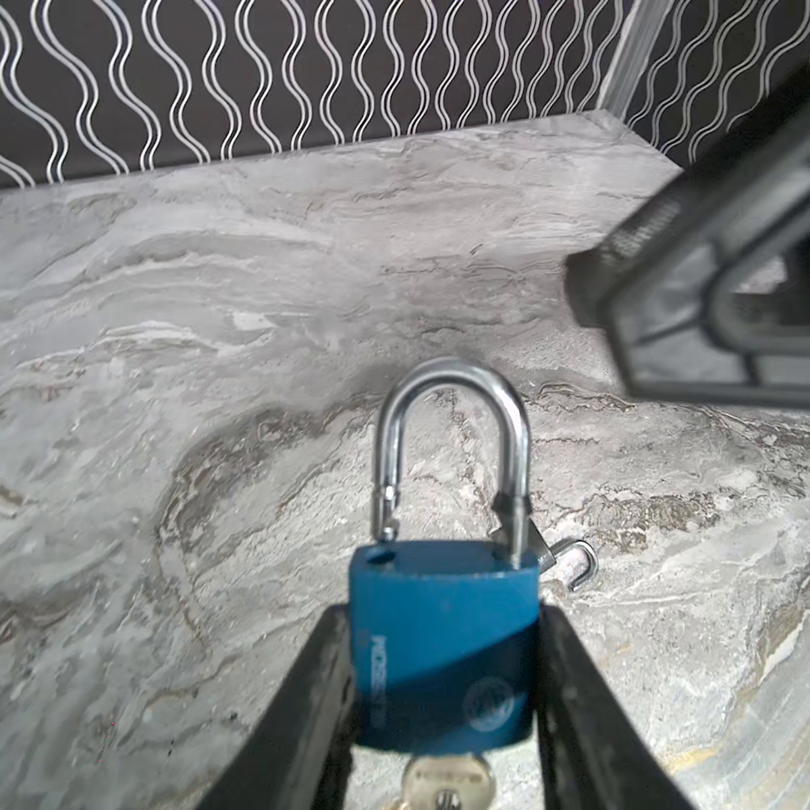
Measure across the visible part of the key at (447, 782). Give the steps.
Actual size ≈ 1.8 cm
Edges: (402, 782), (495, 782)
Apparent size = 495 − 402 = 93 px
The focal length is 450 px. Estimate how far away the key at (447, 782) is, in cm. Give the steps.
Depth = focal length × actual size ÷ apparent size = 450 × 1.8 ÷ 93 = 8.7 cm
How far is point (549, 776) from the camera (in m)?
0.076
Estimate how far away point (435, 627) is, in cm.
8.4
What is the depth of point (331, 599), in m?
0.269
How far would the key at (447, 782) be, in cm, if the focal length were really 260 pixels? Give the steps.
Depth = focal length × actual size ÷ apparent size = 260 × 1.8 ÷ 93 = 5.0 cm
